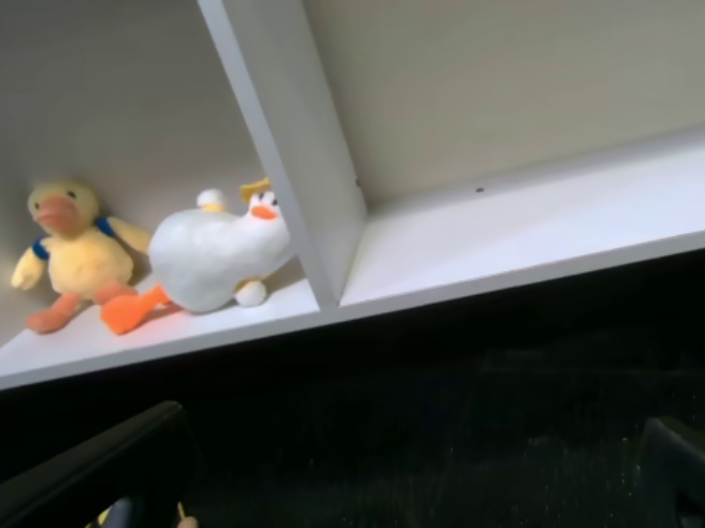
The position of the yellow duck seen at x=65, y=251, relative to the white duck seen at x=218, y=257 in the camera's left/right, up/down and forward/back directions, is 16.5cm to the left, 0.7cm up and 7.6cm forward.
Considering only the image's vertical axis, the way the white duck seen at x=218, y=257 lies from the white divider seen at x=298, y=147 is down.
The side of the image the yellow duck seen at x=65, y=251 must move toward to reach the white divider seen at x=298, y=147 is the right.
